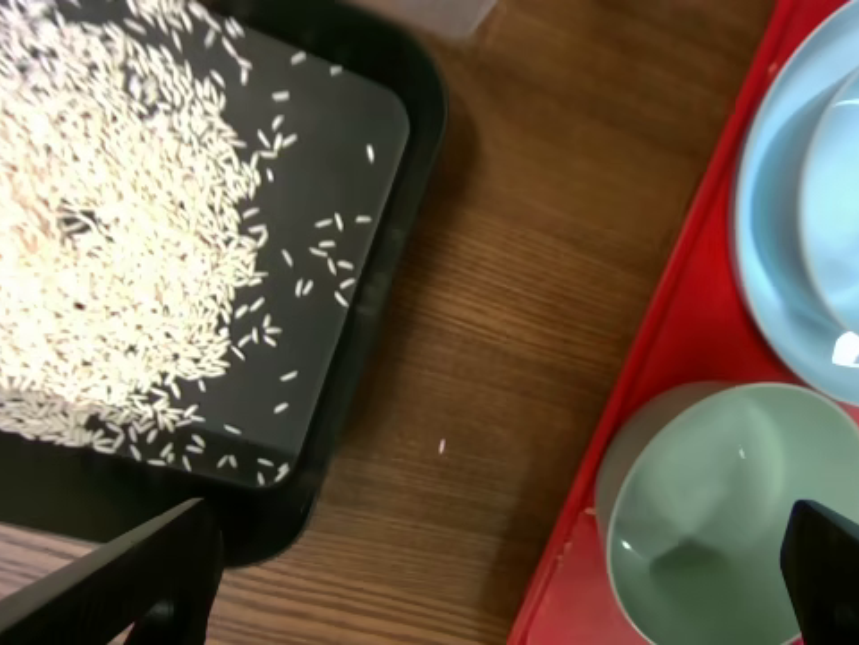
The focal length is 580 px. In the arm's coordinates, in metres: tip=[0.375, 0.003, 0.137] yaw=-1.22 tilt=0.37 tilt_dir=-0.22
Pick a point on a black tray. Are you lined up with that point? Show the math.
Black tray: pixel (79, 493)
Spot straight below the gripper: (431, 354)
Offset right in the image ≈ -0.124 m
Offset up in the image ≈ -0.042 m
Image right, in the arm's axes = (cos(yaw), sin(yaw)) = (cos(-1.22), sin(-1.22)) = (0.344, -0.939)
Image up, in the arm's axes = (-sin(yaw), cos(yaw)) = (0.939, 0.344)
Move = offset right × image right + offset up × image up = -0.124 × (0.344, -0.939) + (-0.042) × (0.939, 0.344) = (-0.082, 0.102) m
Target = tip + move = (0.375, 0.003) + (-0.082, 0.102) = (0.293, 0.105) m
Distance to move = √((-0.082)² + 0.102²) = 0.131 m
Lined up (within 0.02 m)? 0.131 ≥ 0.02, so no
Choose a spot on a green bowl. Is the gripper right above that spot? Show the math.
Green bowl: pixel (727, 450)
Spot straight below the gripper: (431, 354)
Offset right in the image ≈ 0.137 m
Offset up in the image ≈ -0.049 m
Image right, in the arm's axes = (cos(yaw), sin(yaw)) = (cos(-1.22), sin(-1.22)) = (0.344, -0.939)
Image up, in the arm's axes = (-sin(yaw), cos(yaw)) = (0.939, 0.344)
Move = offset right × image right + offset up × image up = 0.137 × (0.344, -0.939) + (-0.049) × (0.939, 0.344) = (0.001, -0.145) m
Target = tip + move = (0.375, 0.003) + (0.001, -0.145) = (0.376, -0.142) m
Distance to move = √(0.001² + (-0.145)²) = 0.145 m
Lined up (within 0.02 m)? 0.145 ≥ 0.02, so no
